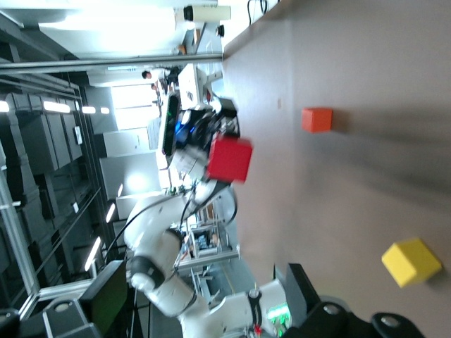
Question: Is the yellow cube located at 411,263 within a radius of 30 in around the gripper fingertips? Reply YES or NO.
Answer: YES

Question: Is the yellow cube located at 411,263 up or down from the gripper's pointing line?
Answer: down

